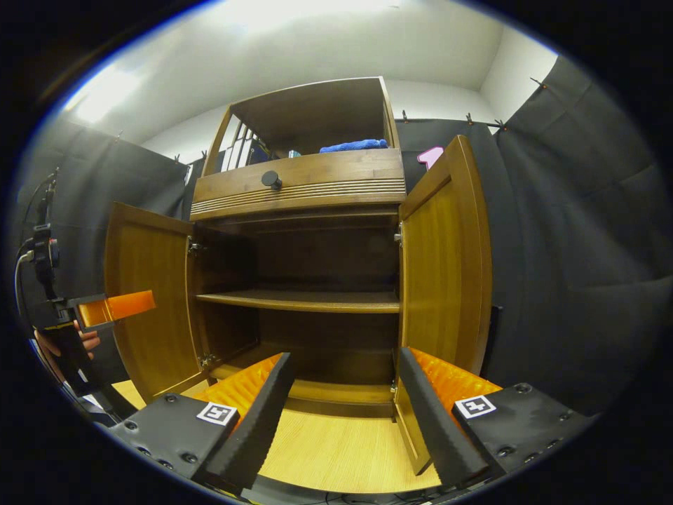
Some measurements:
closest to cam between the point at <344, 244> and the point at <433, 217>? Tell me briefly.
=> That would be the point at <433, 217>.
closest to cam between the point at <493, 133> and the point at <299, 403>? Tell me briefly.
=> That would be the point at <299, 403>.
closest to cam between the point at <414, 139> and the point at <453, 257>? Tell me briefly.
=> That would be the point at <453, 257>.
